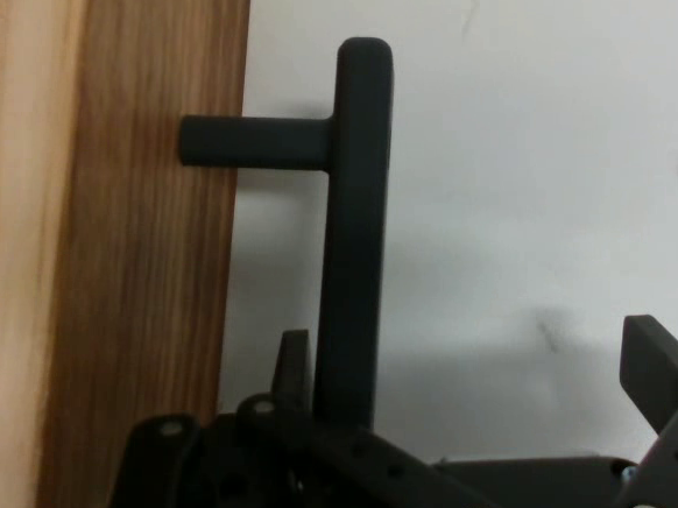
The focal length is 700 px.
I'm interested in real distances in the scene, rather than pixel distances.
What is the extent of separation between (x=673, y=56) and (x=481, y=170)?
7.2 centimetres

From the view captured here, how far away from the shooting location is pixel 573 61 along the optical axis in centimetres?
23.8

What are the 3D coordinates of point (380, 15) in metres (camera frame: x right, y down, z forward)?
(0.015, -0.084, 0.251)

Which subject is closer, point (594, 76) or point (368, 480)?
point (368, 480)

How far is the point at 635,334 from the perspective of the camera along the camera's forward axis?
17.5 cm

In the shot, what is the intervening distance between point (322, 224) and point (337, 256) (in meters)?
0.07

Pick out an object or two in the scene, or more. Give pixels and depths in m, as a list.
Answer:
- black bar handle (354, 237): 0.169 m

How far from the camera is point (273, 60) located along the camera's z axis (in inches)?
10.04

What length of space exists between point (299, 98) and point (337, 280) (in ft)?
0.34

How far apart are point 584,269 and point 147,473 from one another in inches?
6.36

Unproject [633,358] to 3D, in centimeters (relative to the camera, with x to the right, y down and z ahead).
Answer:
(7.4, 2.6, 17.7)

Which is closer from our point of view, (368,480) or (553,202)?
(368,480)

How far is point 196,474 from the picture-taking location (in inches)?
4.91

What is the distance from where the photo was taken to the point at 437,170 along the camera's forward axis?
24.0 centimetres

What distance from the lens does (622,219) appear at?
22.8cm

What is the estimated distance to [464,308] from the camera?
232mm

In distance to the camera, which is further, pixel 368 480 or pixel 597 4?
pixel 597 4

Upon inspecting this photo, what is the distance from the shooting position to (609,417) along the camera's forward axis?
0.22m
